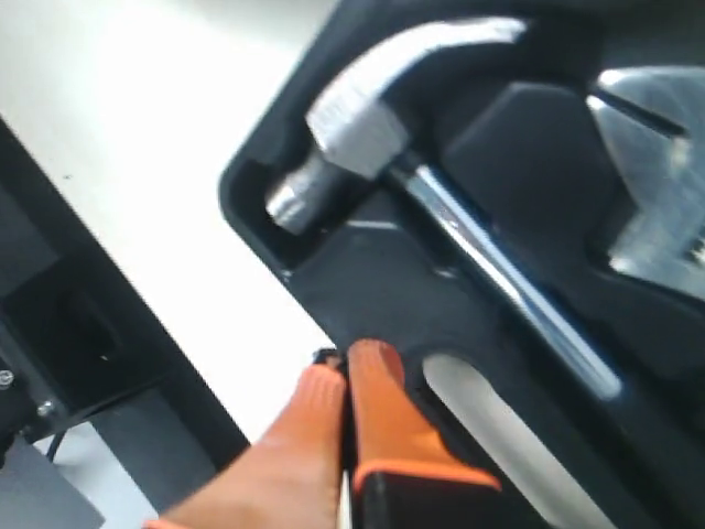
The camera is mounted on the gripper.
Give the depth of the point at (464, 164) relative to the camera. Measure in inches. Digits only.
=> 5.8
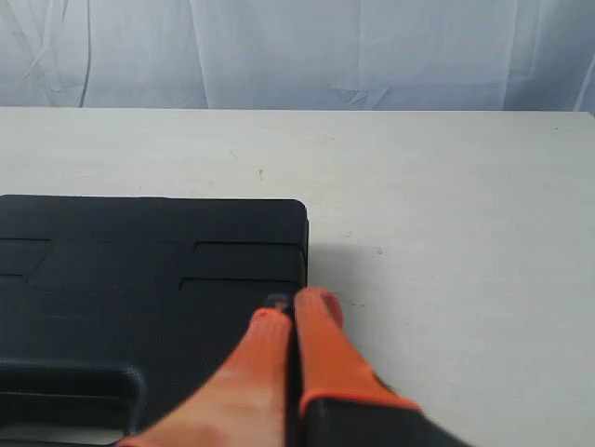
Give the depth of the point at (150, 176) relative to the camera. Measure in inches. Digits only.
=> 20.0
